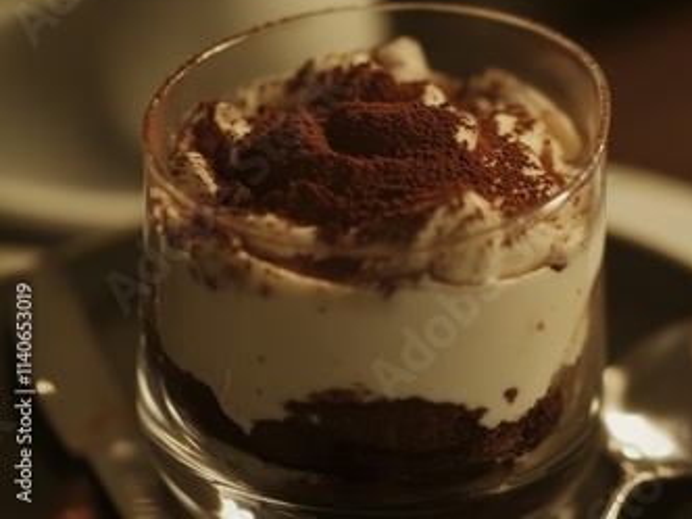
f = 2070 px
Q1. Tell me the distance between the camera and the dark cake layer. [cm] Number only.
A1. 34.1

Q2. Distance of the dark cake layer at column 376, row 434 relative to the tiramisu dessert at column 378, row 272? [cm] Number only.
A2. 3.1

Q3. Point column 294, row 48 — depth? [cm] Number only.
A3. 38.5

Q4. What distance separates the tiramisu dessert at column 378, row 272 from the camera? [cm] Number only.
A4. 32.6

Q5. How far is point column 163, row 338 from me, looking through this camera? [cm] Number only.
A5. 35.7

